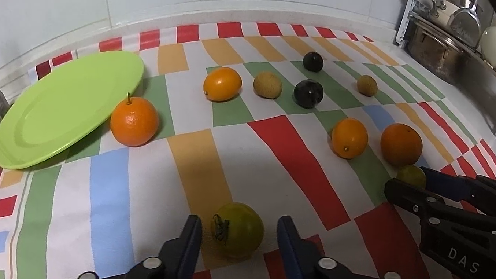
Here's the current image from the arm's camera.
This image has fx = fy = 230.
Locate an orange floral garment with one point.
There isn't an orange floral garment in this view.
At which pixel can you see the green plate, and how far away, in mm?
<58, 120>, 185 mm
